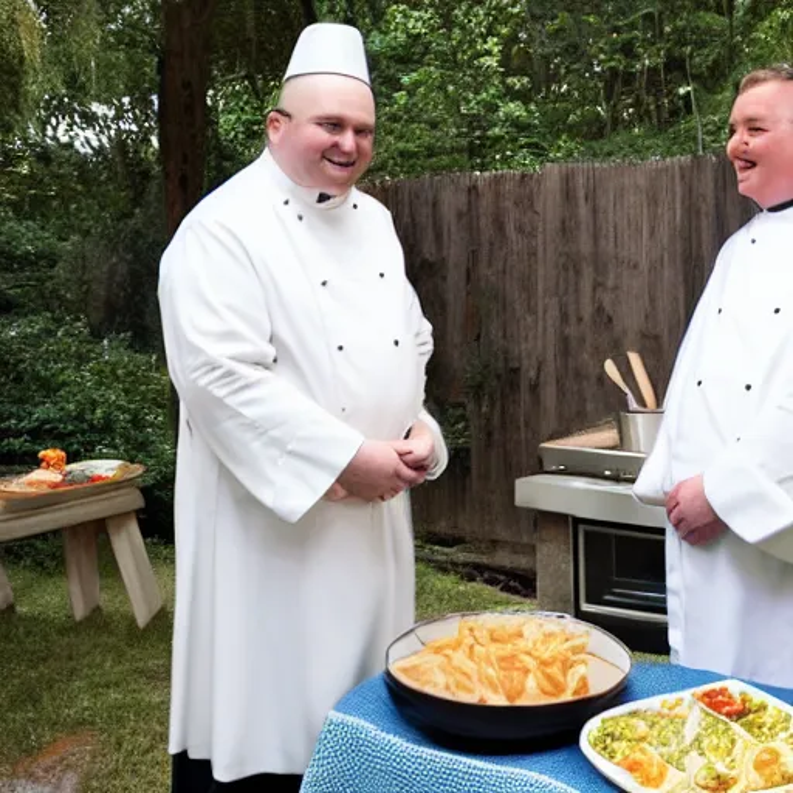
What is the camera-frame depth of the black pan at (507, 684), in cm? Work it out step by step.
Edge pixels: (383, 672), (630, 672)
Actual size parallel to the image plane ~ 25.0 cm
Size in the image = 630 - 383 = 247 px
Focal length ~ 1060 px
Depth = focal length * actual size / size in the image = 1060 * 25.0 / 247 = 107.3 cm
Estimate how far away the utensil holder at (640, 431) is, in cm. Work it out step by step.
Edge pixels: (617, 416), (662, 416)
Actual size parallel to the image plane ~ 9.8 cm
Size in the image = 662 - 617 = 45 px
Depth = focal length * actual size / size in the image = 1060 * 9.8 / 45 = 230.8 cm
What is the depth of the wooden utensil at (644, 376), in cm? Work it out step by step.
Edge pixels: (631, 350), (653, 409)
Actual size parallel to the image plane ~ 14.7 cm
Size in the image = sqrt((653 - 631)**2 + (409 - 350)**2) = 63 px
Depth = focal length * actual size / size in the image = 1060 * 14.7 / 63 = 247.3 cm
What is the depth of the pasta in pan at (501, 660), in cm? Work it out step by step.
Edge pixels: (392, 663), (588, 661)
Actual size parallel to the image plane ~ 21.5 cm
Size in the image = sqrt((588 - 392)**2 + (663 - 661)**2) = 196 px
Depth = focal length * actual size / size in the image = 1060 * 21.5 / 196 = 116.3 cm
